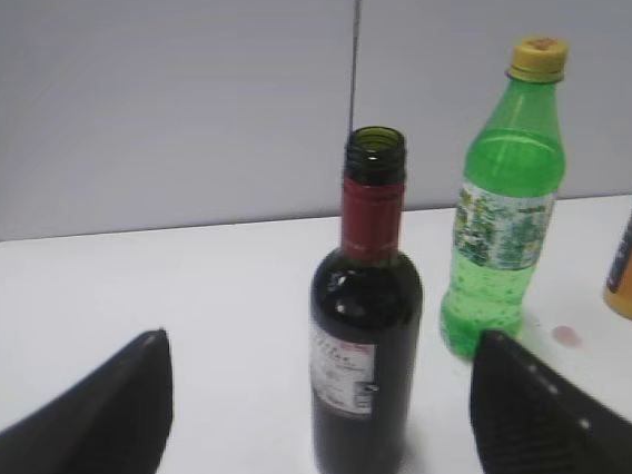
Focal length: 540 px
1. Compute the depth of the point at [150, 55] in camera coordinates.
503 millimeters.
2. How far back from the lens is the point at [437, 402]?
396 millimeters.
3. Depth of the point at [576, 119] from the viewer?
595 millimeters.
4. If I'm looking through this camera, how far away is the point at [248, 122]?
553 millimeters.
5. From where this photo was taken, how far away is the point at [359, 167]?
238 millimeters.
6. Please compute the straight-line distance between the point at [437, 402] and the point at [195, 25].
380 millimeters.
